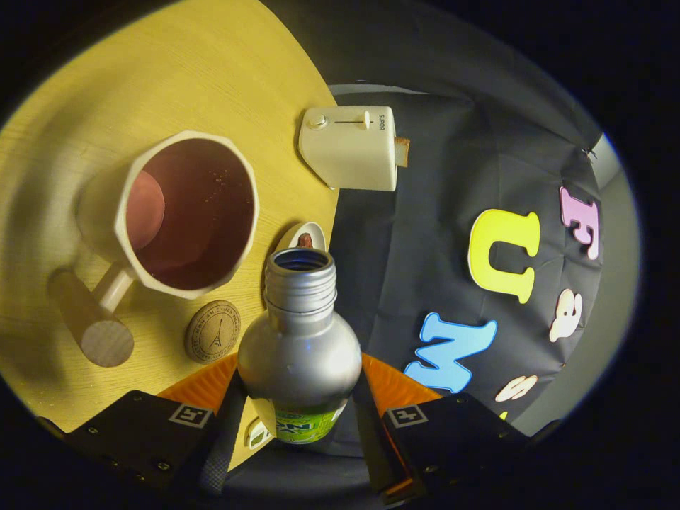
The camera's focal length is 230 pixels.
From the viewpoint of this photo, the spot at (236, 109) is 22.4 cm away.
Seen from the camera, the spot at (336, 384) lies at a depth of 9.0 cm.
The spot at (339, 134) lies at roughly 33.2 cm from the camera.
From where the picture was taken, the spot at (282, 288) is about 8.0 cm away.
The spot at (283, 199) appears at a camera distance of 36.7 cm.
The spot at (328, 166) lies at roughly 39.7 cm from the camera.
